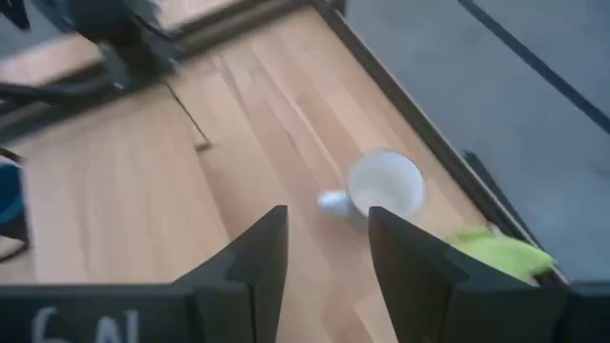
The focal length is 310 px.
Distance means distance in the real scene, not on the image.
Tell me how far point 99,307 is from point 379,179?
0.360 m

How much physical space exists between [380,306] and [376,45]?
1588mm

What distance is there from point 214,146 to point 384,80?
32.3 centimetres

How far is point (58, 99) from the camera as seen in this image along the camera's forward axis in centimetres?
55.0

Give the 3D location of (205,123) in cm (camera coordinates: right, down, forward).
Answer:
(-17.8, -8.5, 55.3)

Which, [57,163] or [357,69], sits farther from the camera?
[357,69]

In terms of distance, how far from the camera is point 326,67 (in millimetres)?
588

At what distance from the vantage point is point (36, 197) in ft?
1.159

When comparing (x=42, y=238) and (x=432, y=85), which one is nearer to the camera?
(x=42, y=238)

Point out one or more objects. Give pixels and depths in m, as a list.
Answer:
- lime-green cloth [501, 252]: 0.414 m

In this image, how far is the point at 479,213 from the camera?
0.467 metres

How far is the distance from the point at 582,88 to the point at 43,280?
2138 millimetres

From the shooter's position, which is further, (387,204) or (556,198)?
(556,198)

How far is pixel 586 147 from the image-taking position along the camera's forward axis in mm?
1417

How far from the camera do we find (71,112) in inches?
22.61

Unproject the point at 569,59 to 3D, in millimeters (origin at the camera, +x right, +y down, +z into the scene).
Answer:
(1393, -588, 1617)

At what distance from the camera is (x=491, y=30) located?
1717 mm

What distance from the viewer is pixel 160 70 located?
1.931 ft
